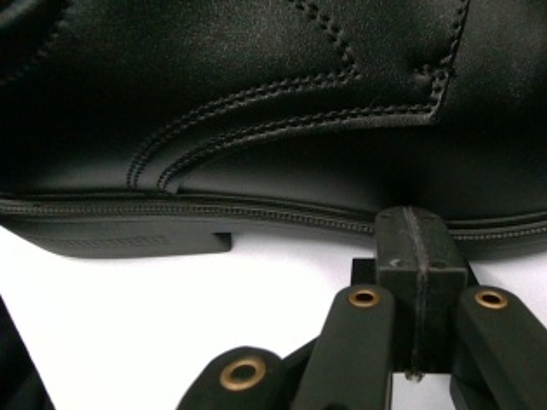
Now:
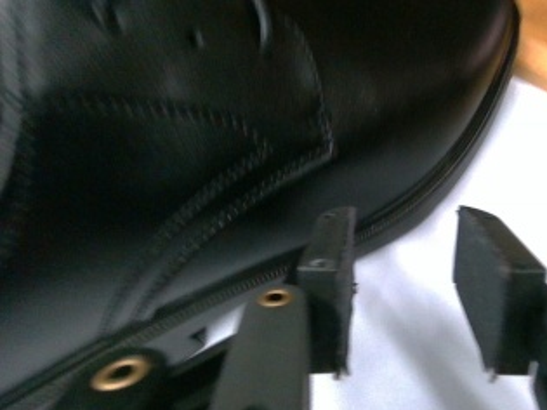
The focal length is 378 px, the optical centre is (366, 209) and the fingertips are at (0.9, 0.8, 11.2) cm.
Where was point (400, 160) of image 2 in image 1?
out of view
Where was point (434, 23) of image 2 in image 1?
out of view
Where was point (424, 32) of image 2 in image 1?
out of view
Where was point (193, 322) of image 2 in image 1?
[213, 26]
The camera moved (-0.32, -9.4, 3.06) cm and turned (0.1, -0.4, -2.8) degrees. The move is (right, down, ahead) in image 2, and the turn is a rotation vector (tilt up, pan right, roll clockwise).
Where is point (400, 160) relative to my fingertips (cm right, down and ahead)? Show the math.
Match in image 1: out of view, so can't triangulate
Estimated depth ≈ 13.7 cm
Right of the camera = (x - centre x) * depth / focal length = (400 - 366) * 13.7 / 378 = 1.2 cm
Down from the camera = (y - centre y) * depth / focal length = (160 - 209) * 13.7 / 378 = -1.8 cm
Offset = (right, down, depth) - fingertips = (1.2, -1.8, 13.7) - (0.9, 0.8, 11.2) = (0.3, -2.6, 2.5) cm
Between the fingers? no
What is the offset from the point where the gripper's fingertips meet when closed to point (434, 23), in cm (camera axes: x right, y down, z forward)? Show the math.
Match in image 1: out of view, so can't triangulate
Estimated depth ≈ 14.4 cm
Right of the camera = (x - centre x) * depth / focal length = (434 - 366) * 14.4 / 378 = 2.6 cm
Down from the camera = (y - centre y) * depth / focal length = (23 - 209) * 14.4 / 378 = -7.1 cm
Offset = (right, down, depth) - fingertips = (2.6, -7.1, 14.4) - (0.9, 0.8, 11.2) = (1.7, -7.9, 3.2) cm
Between the fingers? no
